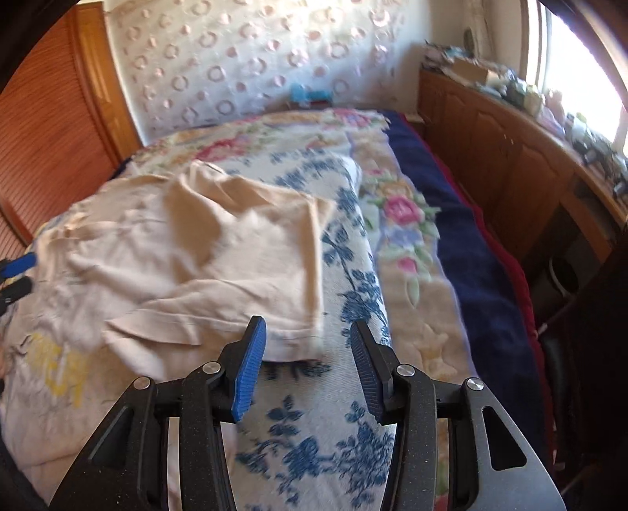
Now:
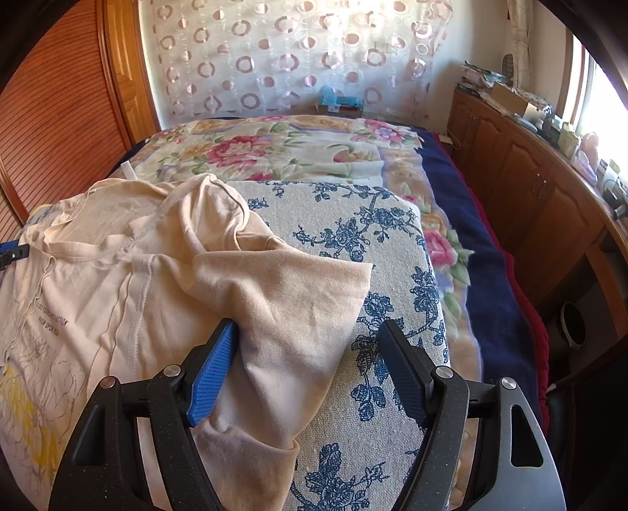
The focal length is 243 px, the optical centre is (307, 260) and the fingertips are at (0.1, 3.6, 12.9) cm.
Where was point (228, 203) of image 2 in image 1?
[212, 173]
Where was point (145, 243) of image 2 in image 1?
[156, 209]
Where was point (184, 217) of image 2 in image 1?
[183, 186]
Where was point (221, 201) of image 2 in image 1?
[209, 173]
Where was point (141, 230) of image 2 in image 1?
[151, 202]
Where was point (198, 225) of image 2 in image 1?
[195, 188]
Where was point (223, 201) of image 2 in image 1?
[209, 173]
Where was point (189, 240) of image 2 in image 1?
[189, 196]
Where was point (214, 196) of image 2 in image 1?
[203, 171]
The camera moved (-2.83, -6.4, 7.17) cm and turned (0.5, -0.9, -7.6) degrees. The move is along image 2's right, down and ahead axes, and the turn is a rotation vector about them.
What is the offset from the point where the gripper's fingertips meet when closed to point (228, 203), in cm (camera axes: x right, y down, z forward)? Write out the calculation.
In image 1: (212, 173)
Lens distortion: too large to triangulate
Depth by eye ≈ 16.9 cm
Right of the camera ≈ -5.8 cm
Down from the camera ≈ -4.3 cm
Offset = (right, down, depth) - fingertips = (-5.8, -4.3, 16.9) - (0.1, 3.6, 12.9) = (-5.9, -7.9, 4.0) cm
Between the fingers? no
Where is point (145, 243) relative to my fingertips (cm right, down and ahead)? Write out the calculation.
In image 1: (156, 209)
Lens distortion: too large to triangulate
Depth by eye ≈ 16.1 cm
Right of the camera ≈ -12.9 cm
Down from the camera ≈ -1.3 cm
Offset = (right, down, depth) - fingertips = (-12.9, -1.3, 16.1) - (0.1, 3.6, 12.9) = (-13.0, -4.9, 3.2) cm
Between the fingers? no
